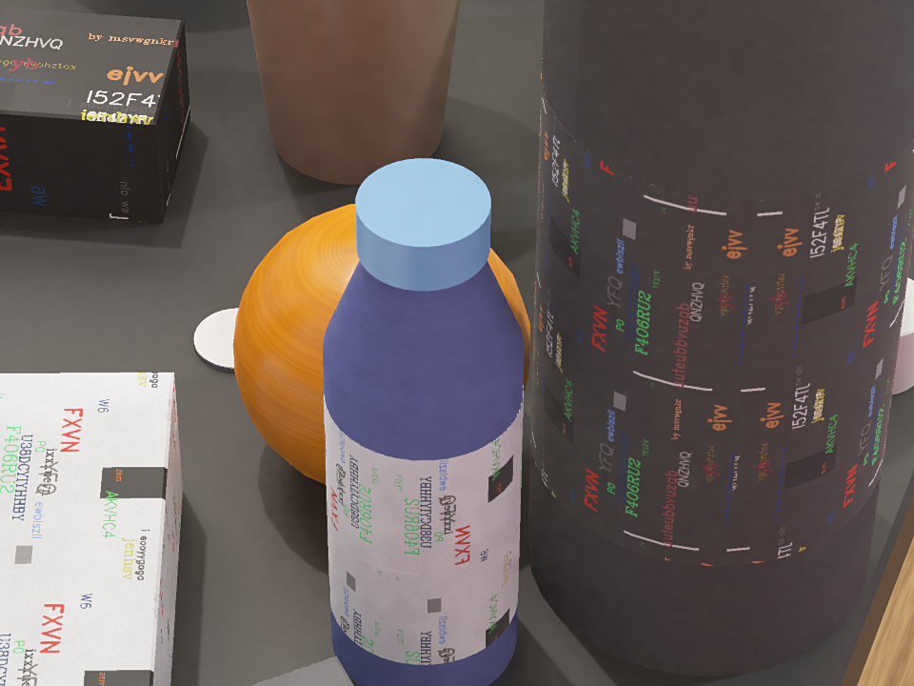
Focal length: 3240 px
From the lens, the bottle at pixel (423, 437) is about 73 centimeters away.
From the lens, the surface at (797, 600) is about 79 centimeters away.
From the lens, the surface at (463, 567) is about 77 centimeters away.
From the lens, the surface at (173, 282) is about 91 centimeters away.
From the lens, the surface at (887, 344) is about 76 centimeters away.
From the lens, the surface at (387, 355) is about 72 centimeters away.
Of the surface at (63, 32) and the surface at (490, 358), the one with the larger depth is the surface at (63, 32).
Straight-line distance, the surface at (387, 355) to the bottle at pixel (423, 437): 2 centimeters.
